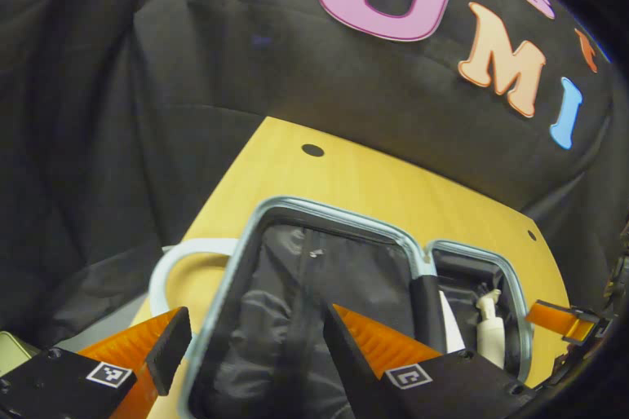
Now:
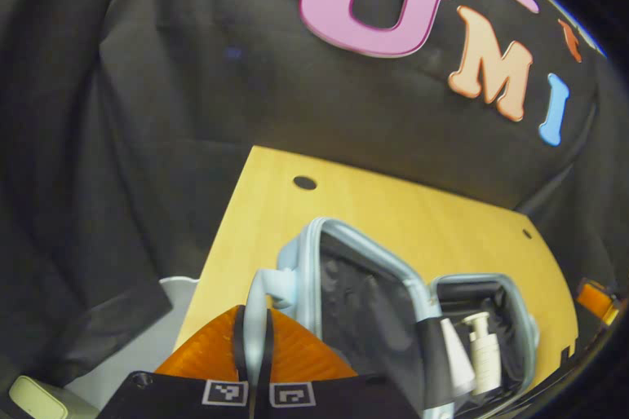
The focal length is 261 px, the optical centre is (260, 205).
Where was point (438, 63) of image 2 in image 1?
[448, 51]
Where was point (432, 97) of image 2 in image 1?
[442, 82]
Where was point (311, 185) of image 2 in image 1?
[318, 153]
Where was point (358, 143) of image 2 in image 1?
[368, 122]
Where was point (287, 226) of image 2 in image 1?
[289, 183]
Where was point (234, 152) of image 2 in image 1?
[249, 120]
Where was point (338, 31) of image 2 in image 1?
[353, 15]
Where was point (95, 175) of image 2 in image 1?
[114, 131]
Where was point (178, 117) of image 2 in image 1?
[199, 84]
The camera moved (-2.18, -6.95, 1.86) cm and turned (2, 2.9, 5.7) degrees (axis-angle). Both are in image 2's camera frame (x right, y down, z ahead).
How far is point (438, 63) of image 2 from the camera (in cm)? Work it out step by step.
Match in image 1: (448, 51)
Lens distortion: too large to triangulate
Depth ≈ 38.7 cm
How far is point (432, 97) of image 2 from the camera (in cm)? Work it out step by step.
Match in image 1: (442, 82)
Lens distortion: too large to triangulate
Depth ≈ 45.0 cm
